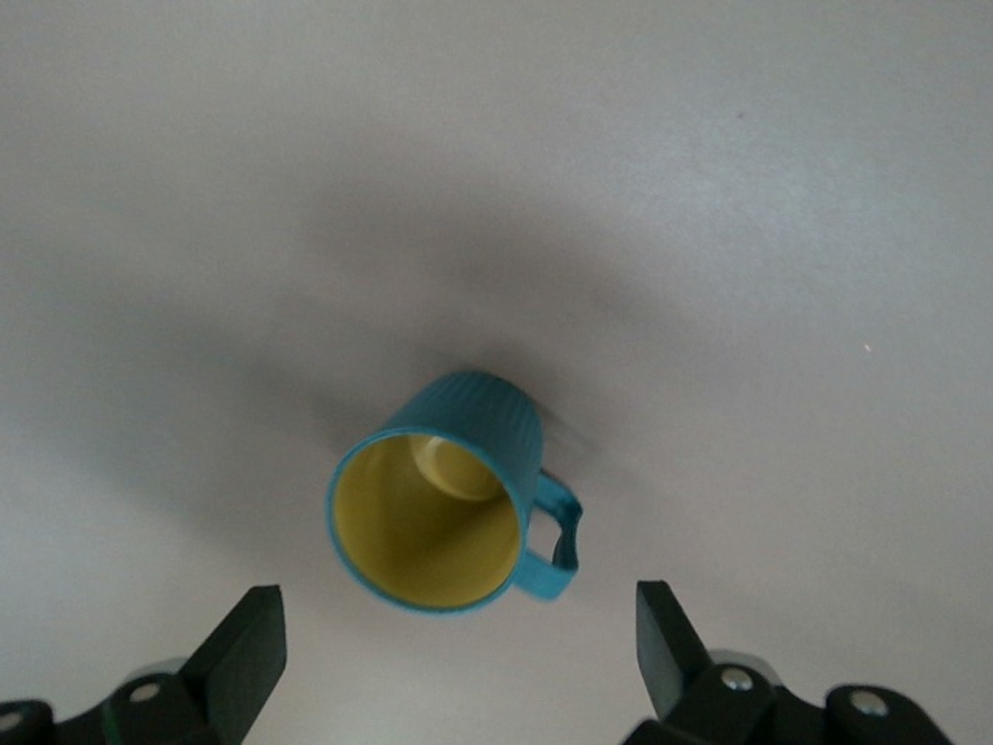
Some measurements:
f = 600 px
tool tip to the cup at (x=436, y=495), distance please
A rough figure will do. About 16 centimetres straight-line.
